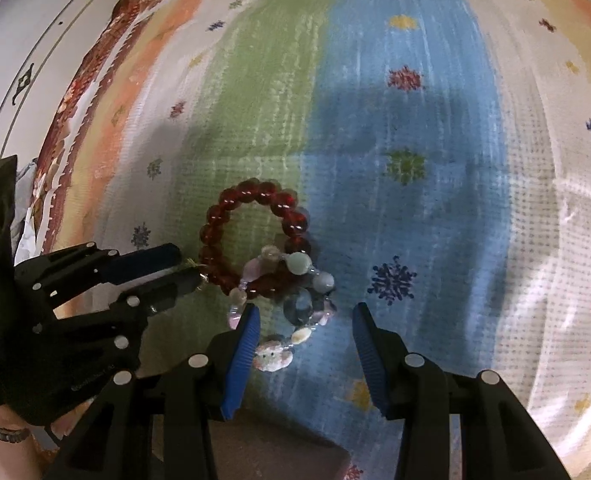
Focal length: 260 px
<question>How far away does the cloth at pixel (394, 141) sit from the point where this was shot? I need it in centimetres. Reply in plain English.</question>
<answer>Measured from the camera, the cloth at pixel (394, 141) is 12.7 centimetres away.</answer>
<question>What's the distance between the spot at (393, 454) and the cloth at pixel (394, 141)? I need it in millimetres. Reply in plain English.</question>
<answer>Measured in 3D, the distance from the spot at (393, 454) to the cloth at pixel (394, 141) is 169 millimetres.</answer>
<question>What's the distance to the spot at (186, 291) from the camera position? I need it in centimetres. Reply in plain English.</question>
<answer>The camera is separated from the spot at (186, 291) by 15.1 centimetres.</answer>
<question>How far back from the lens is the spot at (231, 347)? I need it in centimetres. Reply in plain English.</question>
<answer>Relative to the camera, the spot at (231, 347) sits at a depth of 8.6 centimetres.</answer>
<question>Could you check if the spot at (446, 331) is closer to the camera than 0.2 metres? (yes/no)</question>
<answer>Yes.</answer>
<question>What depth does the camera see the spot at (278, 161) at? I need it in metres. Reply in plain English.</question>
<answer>The estimated depth of the spot at (278, 161) from the camera is 0.152 metres.</answer>
